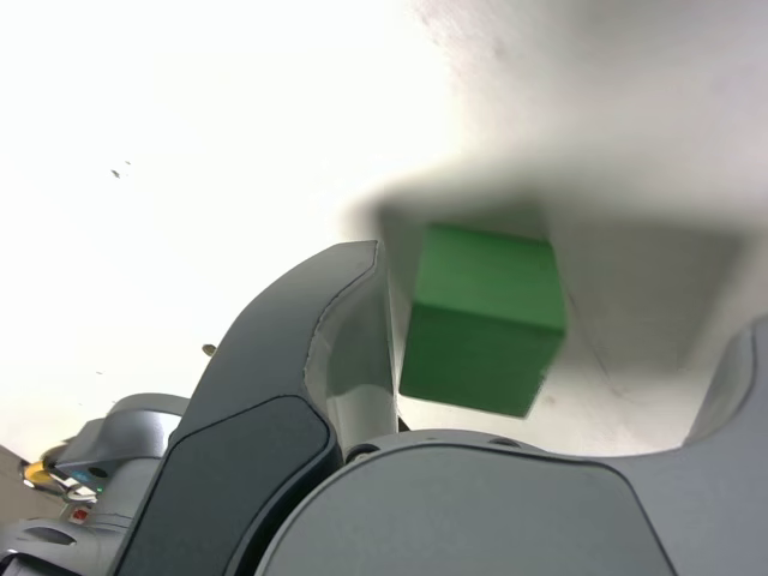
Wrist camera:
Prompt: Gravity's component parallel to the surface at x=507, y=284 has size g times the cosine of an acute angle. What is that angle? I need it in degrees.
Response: 2

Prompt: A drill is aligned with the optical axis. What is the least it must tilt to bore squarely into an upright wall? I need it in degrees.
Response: 49

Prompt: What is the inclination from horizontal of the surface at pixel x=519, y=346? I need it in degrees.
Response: 8

